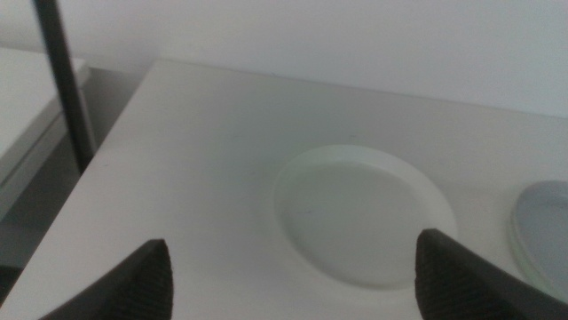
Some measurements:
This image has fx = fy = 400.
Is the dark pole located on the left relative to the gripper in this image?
Yes
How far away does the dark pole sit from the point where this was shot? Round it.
42 cm
